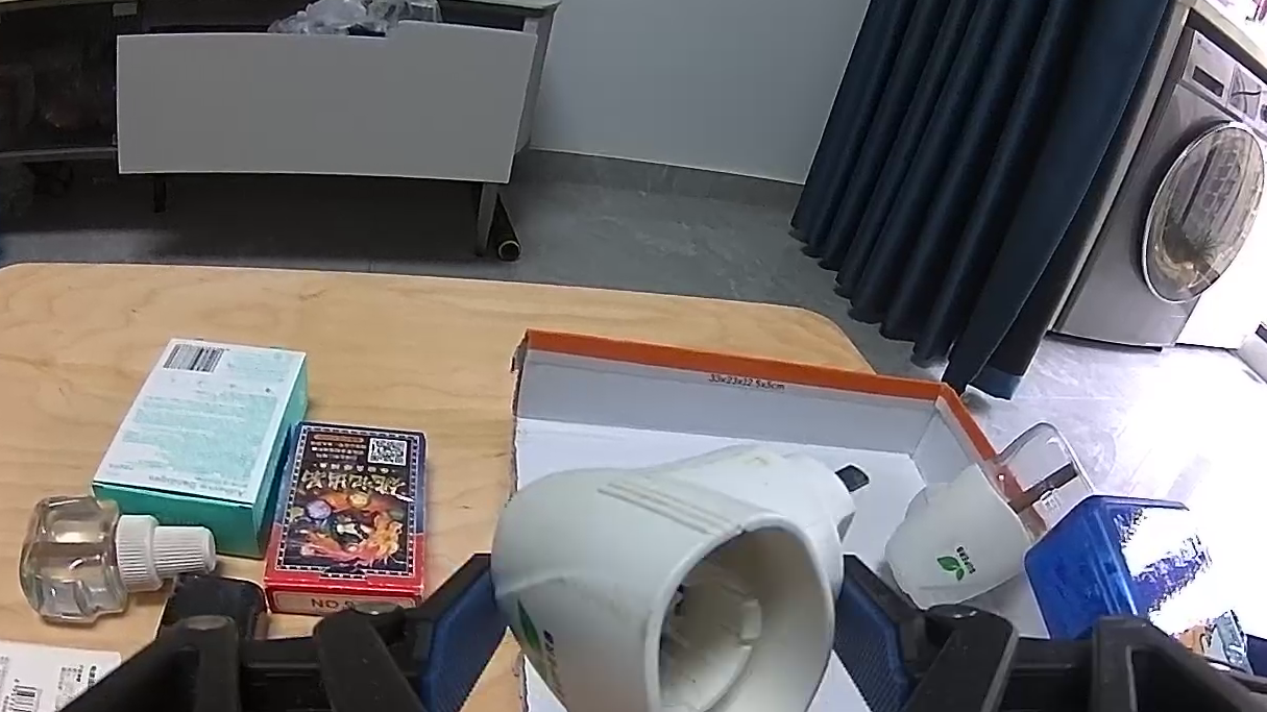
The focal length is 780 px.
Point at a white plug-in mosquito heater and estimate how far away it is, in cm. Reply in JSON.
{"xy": [598, 559], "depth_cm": 11.3}
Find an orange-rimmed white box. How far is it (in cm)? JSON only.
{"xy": [592, 399], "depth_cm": 37.2}
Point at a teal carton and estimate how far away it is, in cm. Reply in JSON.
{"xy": [198, 446], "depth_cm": 26.2}
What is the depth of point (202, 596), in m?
0.223
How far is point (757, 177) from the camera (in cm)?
178.0
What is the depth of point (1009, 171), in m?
1.165
